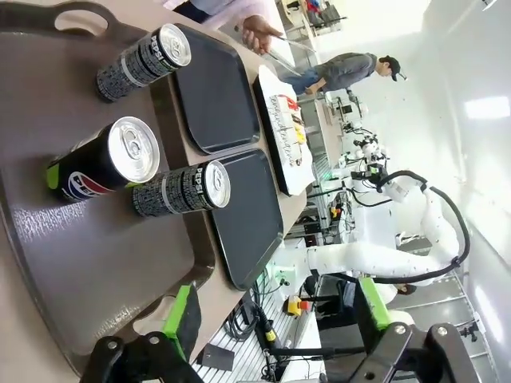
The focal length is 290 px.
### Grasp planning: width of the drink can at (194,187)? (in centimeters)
4.6 cm

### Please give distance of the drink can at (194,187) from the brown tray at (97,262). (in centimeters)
13.6 cm

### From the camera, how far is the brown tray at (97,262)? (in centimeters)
27.3 cm

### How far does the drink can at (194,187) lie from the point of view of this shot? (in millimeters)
288 mm

